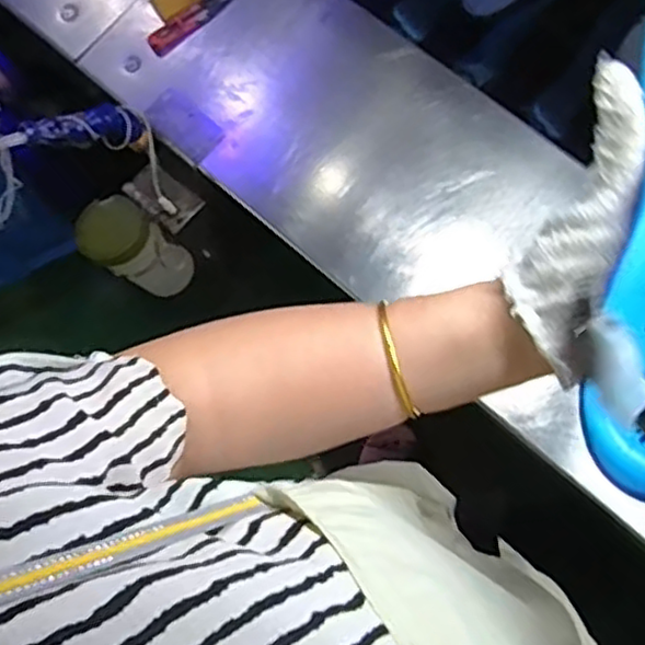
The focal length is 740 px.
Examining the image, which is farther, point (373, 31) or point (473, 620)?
point (373, 31)

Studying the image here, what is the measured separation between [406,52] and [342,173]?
0.147 m

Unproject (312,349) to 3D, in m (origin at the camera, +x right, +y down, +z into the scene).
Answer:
(-0.004, 0.013, 0.354)

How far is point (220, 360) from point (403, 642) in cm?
16.6

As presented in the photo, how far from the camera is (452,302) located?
348mm

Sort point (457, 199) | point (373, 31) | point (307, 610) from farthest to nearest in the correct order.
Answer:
point (373, 31)
point (457, 199)
point (307, 610)

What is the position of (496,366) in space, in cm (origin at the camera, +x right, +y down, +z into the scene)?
(8.3, 2.1, 34.6)

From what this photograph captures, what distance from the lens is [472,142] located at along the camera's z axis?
0.702m

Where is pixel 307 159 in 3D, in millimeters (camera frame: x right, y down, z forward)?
(-15, -165, 751)

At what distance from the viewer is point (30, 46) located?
1214 mm

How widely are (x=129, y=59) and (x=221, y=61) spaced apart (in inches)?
4.10

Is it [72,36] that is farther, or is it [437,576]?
[72,36]

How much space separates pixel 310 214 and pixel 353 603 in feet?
1.778

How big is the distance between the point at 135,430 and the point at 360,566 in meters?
0.120

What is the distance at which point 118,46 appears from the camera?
832 mm

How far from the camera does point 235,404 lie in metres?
0.355

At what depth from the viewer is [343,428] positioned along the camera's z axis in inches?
14.60

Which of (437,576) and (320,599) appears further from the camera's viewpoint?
(437,576)

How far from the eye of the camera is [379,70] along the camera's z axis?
2.479 feet

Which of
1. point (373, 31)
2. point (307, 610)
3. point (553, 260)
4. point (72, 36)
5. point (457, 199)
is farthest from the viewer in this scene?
point (72, 36)

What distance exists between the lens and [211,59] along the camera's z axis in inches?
31.59

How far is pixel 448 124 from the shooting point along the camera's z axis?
71.7cm
